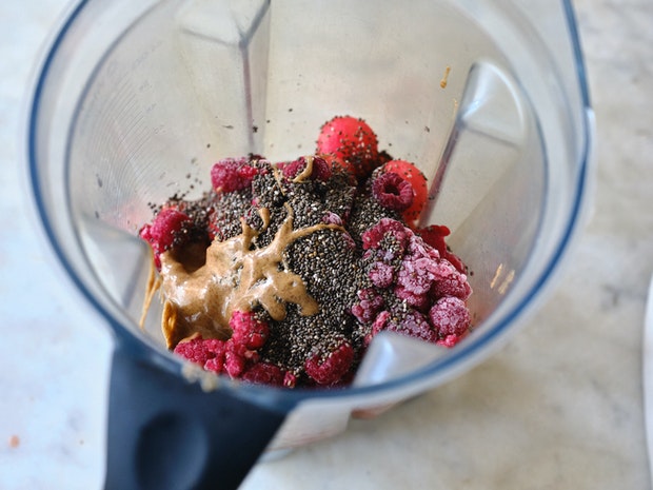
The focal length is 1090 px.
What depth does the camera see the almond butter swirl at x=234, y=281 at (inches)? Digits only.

17.1

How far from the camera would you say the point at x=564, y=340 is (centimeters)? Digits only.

49.1

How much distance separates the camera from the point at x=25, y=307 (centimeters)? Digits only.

50.0

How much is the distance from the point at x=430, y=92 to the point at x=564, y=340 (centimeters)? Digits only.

12.7

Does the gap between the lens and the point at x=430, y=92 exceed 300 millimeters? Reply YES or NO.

YES

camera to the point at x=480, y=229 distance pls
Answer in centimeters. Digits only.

44.9

